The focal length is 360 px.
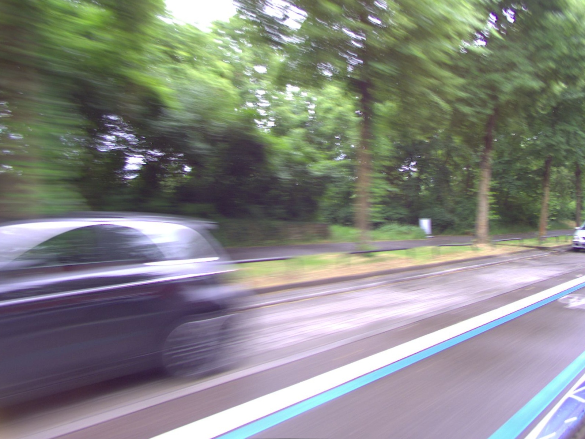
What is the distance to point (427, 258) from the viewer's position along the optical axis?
429 inches

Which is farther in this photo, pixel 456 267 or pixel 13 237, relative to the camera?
pixel 456 267

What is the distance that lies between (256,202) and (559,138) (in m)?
14.9

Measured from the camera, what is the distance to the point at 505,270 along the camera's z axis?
1043cm

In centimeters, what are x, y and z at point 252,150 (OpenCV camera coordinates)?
(-149, -246, 1333)

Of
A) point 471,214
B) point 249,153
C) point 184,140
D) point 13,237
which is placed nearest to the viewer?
point 13,237

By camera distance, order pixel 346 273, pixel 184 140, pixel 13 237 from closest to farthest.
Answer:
pixel 13 237
pixel 346 273
pixel 184 140

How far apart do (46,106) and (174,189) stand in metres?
7.91

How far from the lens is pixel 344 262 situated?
9.14 m

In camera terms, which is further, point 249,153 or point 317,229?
point 317,229

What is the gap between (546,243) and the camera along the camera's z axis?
18.0 meters

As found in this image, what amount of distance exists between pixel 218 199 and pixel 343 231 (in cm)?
672

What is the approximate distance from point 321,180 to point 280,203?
7.05 ft

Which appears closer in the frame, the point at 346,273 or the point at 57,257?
the point at 57,257

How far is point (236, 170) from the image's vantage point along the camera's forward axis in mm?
13335

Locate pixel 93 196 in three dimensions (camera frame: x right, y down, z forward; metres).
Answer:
(-6.65, -0.74, 12.05)

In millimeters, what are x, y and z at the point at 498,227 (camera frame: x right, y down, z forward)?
(16963, 637, 30061)

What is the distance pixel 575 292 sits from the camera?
295 inches

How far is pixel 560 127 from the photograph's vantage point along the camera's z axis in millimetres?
18074

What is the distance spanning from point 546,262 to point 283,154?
10.2m

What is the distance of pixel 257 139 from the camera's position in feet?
39.8

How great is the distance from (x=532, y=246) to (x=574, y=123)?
607cm

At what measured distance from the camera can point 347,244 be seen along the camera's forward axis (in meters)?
14.7
